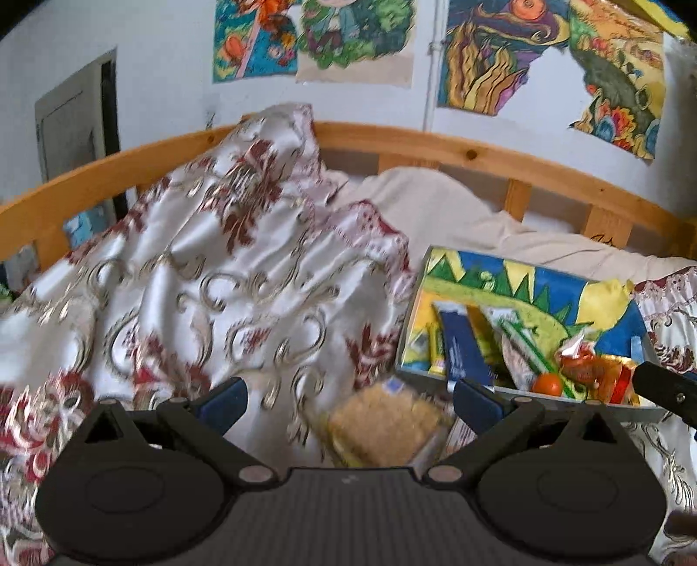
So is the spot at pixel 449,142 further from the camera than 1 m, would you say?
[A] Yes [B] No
B
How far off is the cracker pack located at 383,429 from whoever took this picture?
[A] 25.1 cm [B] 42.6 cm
A
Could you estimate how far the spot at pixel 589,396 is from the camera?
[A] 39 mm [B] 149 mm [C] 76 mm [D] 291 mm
D
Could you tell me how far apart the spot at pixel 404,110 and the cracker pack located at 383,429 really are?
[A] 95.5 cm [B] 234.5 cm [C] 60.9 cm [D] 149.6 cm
C
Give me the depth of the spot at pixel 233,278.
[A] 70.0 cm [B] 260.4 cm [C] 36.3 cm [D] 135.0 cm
C
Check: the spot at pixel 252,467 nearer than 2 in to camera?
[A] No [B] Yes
A
